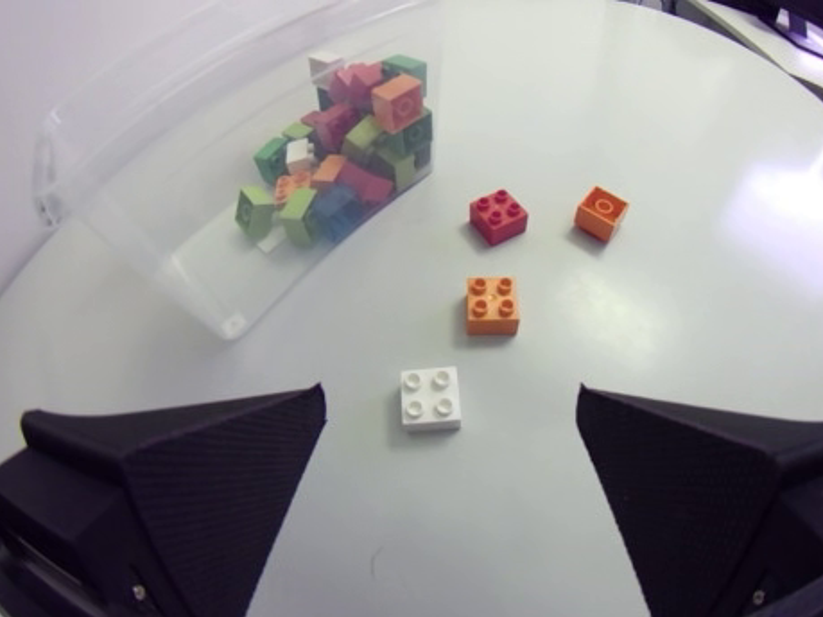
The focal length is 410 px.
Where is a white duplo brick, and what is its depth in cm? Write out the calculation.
Position in the image: (431, 397)
Edge pixels: (431, 368), (431, 429)
Size in pixels = 429 - 368 = 61 px
Actual size: about 3.4 cm
Depth = focal length * actual size / size in pixels = 410 * 3.4 / 61 = 22.9 cm
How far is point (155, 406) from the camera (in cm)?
23.1
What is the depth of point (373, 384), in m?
0.241
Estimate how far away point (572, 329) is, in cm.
25.6
